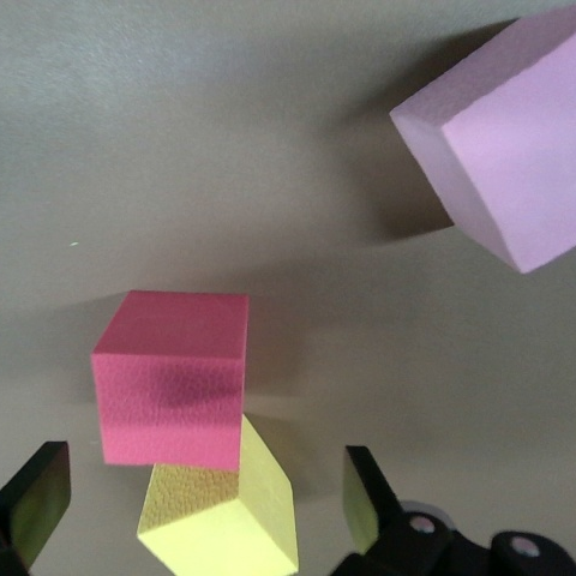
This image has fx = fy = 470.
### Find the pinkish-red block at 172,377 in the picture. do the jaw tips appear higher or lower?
lower

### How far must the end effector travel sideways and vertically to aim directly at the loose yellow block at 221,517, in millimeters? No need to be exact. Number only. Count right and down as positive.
3, 49

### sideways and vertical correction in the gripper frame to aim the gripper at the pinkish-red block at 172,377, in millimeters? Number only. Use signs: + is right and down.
-15, -27

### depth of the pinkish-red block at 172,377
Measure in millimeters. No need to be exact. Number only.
186

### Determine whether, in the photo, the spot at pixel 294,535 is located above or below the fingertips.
below

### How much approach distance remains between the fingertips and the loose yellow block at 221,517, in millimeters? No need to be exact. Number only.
50

